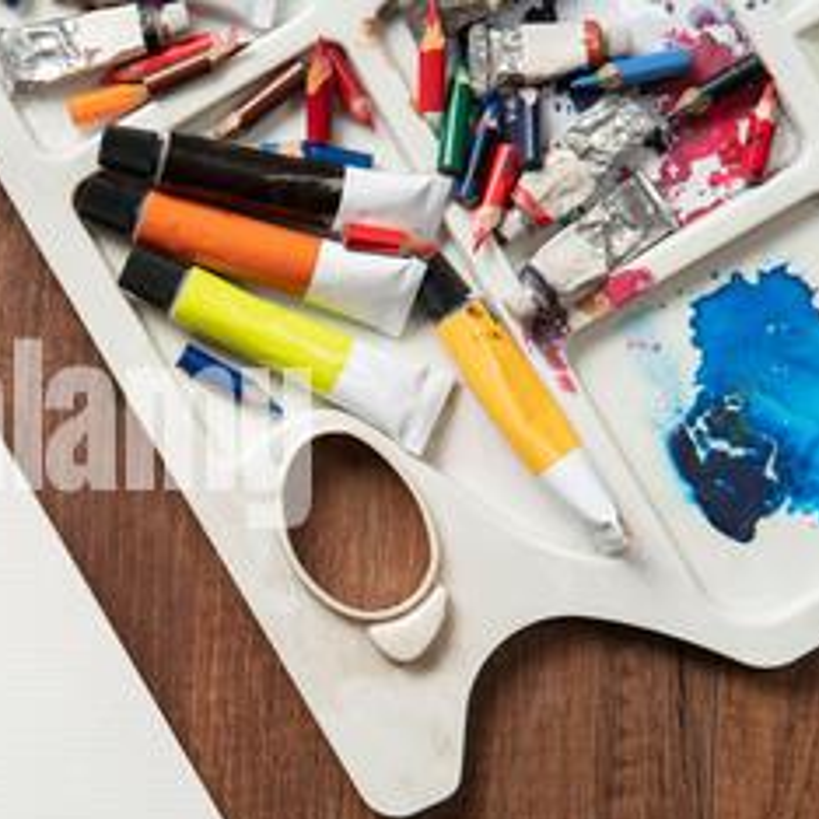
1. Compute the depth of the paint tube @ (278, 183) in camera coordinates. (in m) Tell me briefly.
Relative to the camera, the paint tube @ (278, 183) sits at a depth of 0.735m.
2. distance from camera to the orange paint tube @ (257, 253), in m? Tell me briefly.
The distance between the lens and the orange paint tube @ (257, 253) is 0.738m.
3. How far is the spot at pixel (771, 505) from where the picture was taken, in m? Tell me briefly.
From the lens, the spot at pixel (771, 505) is about 0.740m away.
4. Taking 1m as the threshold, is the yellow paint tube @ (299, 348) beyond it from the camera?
no
